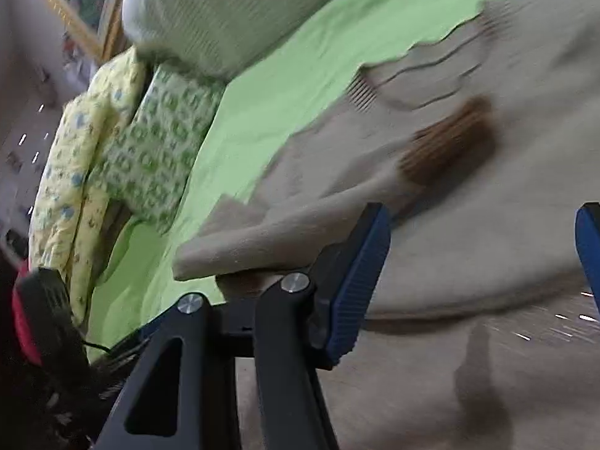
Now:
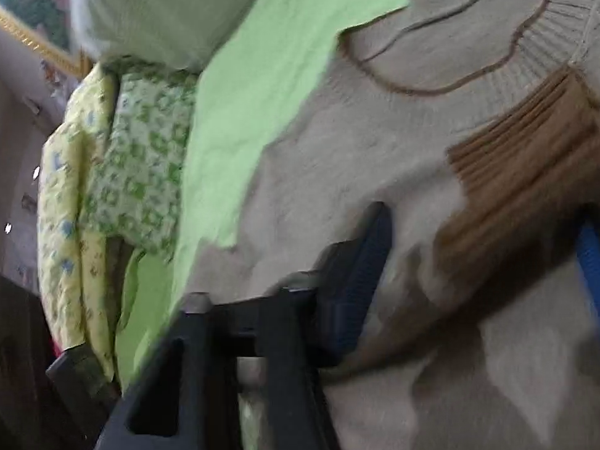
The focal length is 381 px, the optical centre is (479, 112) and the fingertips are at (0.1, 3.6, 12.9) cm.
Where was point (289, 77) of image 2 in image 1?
[314, 93]
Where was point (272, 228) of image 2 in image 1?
[287, 187]
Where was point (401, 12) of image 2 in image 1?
[403, 58]
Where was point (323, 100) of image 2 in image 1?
[341, 107]
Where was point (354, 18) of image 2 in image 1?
[370, 59]
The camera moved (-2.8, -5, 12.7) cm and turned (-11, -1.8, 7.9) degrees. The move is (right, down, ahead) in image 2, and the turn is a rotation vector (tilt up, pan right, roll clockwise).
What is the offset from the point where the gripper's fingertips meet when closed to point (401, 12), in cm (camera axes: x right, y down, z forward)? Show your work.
In image 1: (403, 58)
Lens distortion: too large to triangulate
Depth: about 21.6 cm
Right of the camera: about -4.6 cm
Down from the camera: about -5.9 cm
From the fingertips = (right, down, depth) - fingertips = (-4.6, -5.9, 21.6) - (0.1, 3.6, 12.9) = (-4.7, -9.5, 8.7) cm
Between the fingers? no
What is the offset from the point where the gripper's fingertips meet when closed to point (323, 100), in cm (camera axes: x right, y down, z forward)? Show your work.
In image 1: (341, 107)
Lens distortion: small
With the camera's turn undone = (341, 107) rotated by (11, 1.8, -7.9) degrees = (348, 52)
Parallax in y = 52 - 100 = -48 px
Pixels from centre = 52 - 112 = -60 px
Depth = (focal length * move down - pixels from centre * move ahead) / parallax = (381 * (-5) - (-60) * 12.7) / (-48) = (-1905 - (-762)) / (-48) = -1143 / (-48) = 23.8 cm
Right of the camera: about -10.4 cm
Down from the camera: about -0.8 cm
From the fingertips = (right, down, depth) - fingertips = (-10.4, -0.8, 23.8) - (0.1, 3.6, 12.9) = (-10.5, -4.4, 10.9) cm
Between the fingers? no
